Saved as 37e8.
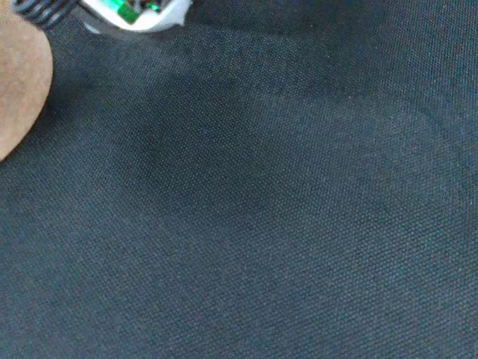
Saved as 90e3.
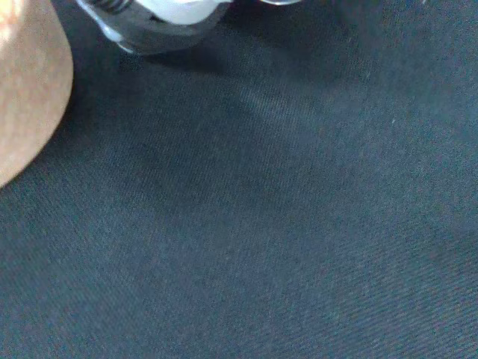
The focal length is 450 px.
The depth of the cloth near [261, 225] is 107 millimetres.
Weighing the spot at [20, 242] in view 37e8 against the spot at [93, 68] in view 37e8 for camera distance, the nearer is the spot at [20, 242] in view 37e8.
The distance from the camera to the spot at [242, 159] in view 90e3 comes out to 115 millimetres.
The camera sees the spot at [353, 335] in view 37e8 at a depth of 97 millimetres.
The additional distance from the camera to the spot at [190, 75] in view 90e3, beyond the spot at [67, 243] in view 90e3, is 21 millimetres.
